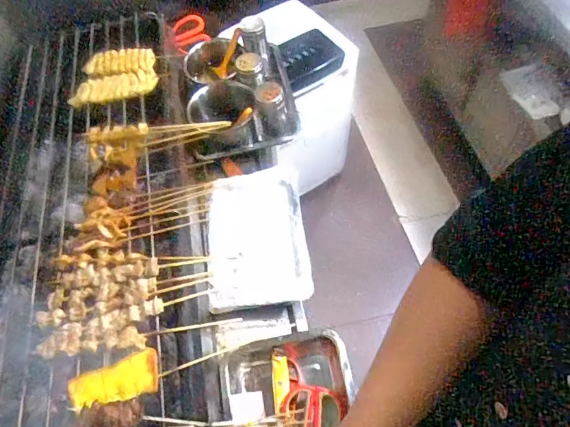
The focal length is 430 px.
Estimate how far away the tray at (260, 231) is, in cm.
88.9
